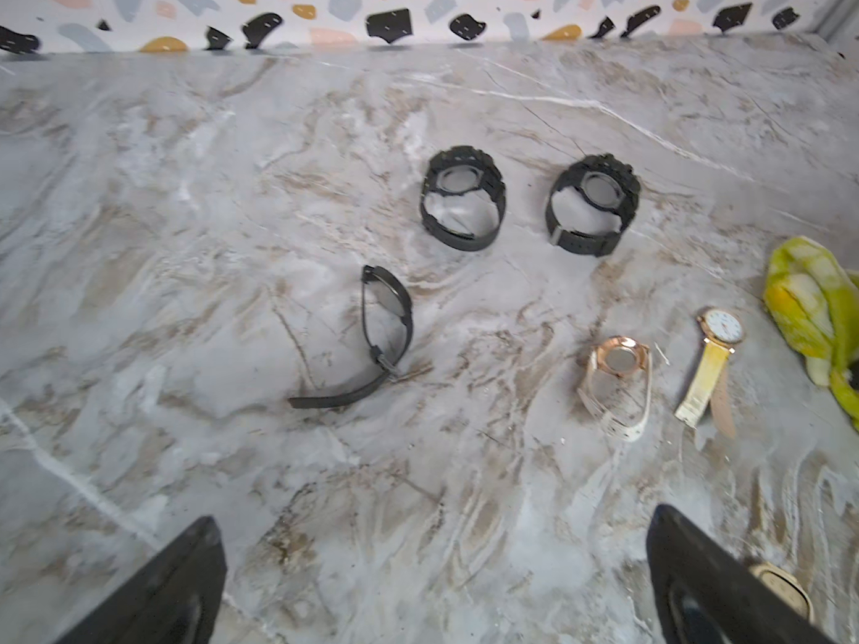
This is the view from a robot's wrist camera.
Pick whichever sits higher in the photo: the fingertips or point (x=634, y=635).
In the photo, the fingertips appear higher than point (x=634, y=635).

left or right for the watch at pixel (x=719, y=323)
My answer: right.

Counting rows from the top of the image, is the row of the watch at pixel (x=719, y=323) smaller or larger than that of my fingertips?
The row number is smaller for the watch at pixel (x=719, y=323).

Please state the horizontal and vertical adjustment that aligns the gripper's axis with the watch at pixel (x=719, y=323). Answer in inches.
It's 9.1 inches to the right and 3.0 inches down in the gripper's frame.

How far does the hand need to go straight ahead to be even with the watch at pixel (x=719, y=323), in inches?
8.7 inches along the approach axis.

